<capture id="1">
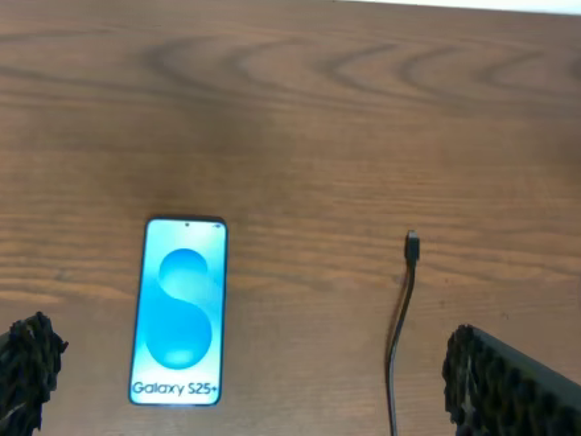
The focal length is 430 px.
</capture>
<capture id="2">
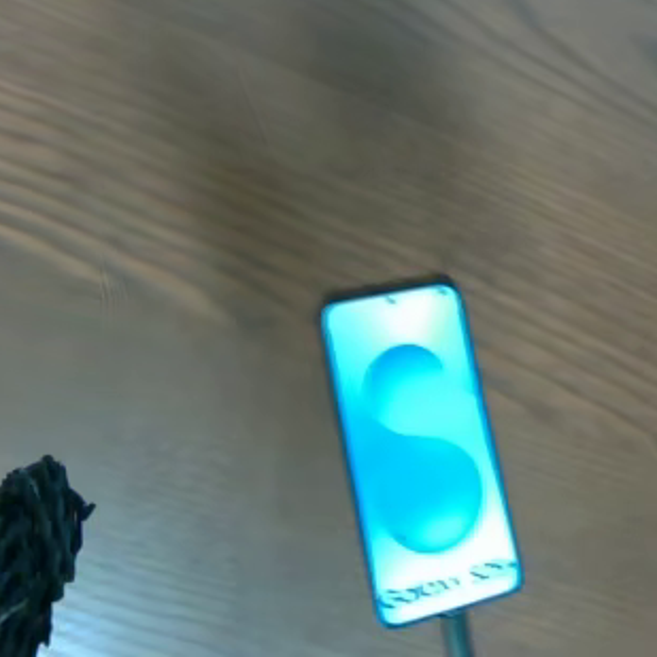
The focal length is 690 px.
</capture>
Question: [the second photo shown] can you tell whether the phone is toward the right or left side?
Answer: Right.

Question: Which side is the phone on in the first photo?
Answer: Left.

